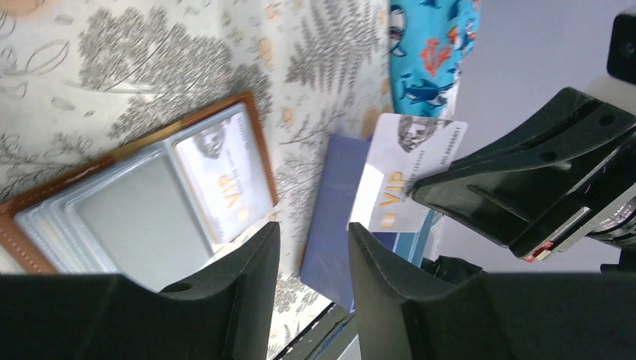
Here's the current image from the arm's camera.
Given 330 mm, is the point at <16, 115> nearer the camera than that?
Yes
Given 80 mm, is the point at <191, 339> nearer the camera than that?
Yes
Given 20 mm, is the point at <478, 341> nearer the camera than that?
No
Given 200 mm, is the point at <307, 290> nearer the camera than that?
No
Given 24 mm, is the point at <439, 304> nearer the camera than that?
No
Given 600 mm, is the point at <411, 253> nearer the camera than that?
Yes
